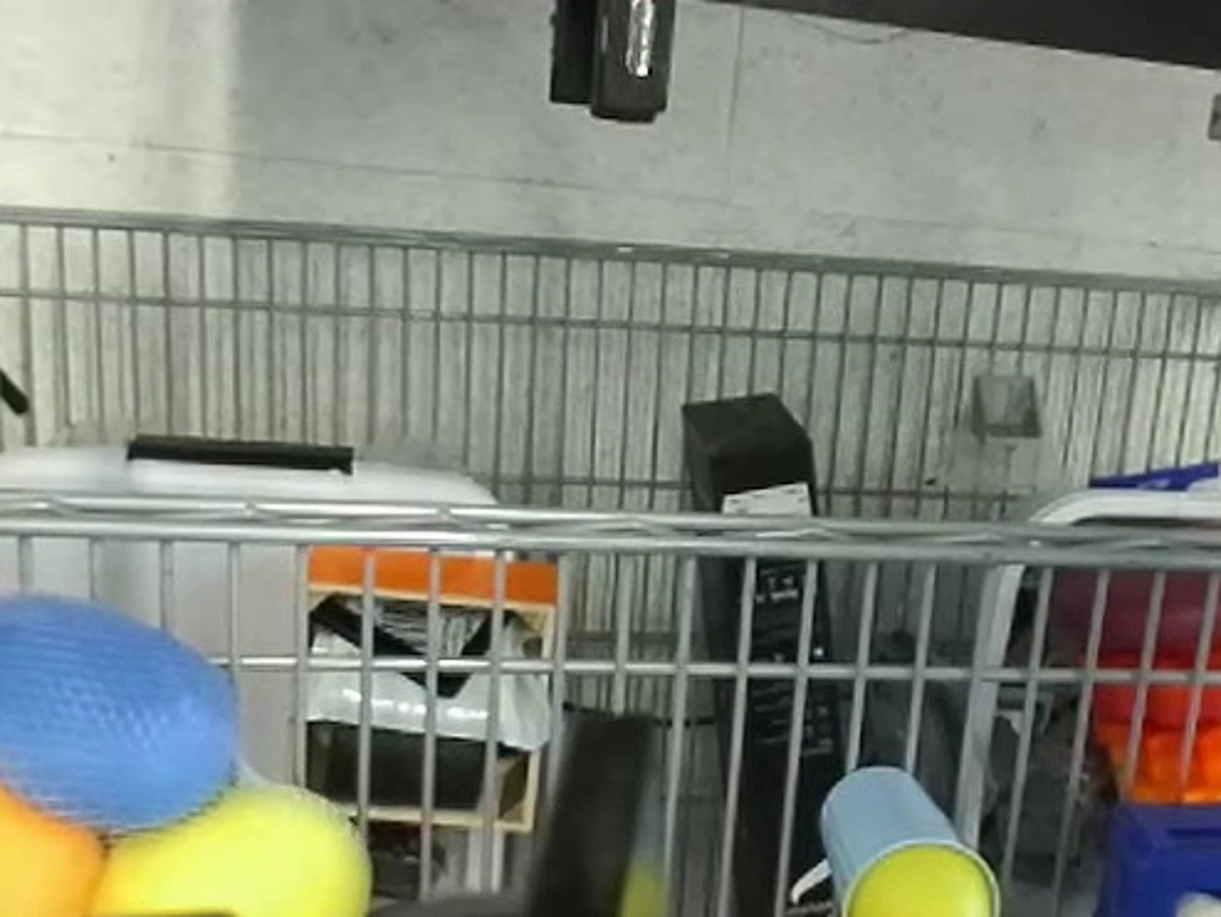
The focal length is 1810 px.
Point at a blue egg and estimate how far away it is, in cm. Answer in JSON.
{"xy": [92, 715], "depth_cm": 49.8}
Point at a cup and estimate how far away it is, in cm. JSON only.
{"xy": [915, 883], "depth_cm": 54.9}
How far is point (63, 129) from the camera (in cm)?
115.4
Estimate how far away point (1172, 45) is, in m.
0.534
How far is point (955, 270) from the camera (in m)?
1.256
